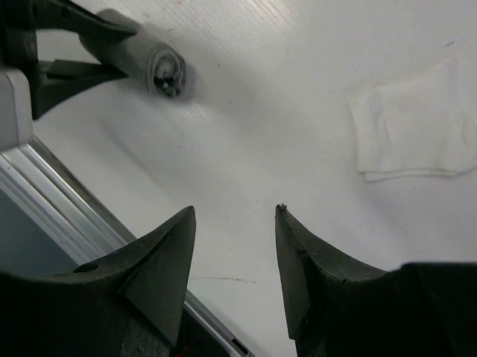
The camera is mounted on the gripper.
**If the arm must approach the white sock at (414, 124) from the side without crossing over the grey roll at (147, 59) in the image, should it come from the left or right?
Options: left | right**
right

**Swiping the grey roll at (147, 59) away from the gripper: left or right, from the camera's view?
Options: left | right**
left

